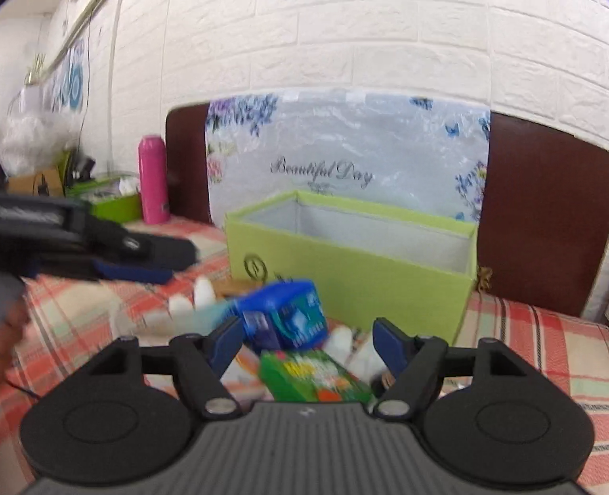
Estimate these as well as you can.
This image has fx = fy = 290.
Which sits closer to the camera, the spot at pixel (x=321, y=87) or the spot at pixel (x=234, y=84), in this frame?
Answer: spot at pixel (x=321, y=87)
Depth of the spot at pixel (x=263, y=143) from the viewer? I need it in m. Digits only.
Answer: 0.471
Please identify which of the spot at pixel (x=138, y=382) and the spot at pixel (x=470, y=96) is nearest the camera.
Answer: spot at pixel (x=138, y=382)
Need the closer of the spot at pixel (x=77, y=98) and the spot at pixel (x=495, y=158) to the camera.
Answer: spot at pixel (x=495, y=158)
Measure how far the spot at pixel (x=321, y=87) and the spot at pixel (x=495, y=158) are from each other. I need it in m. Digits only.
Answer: 0.281
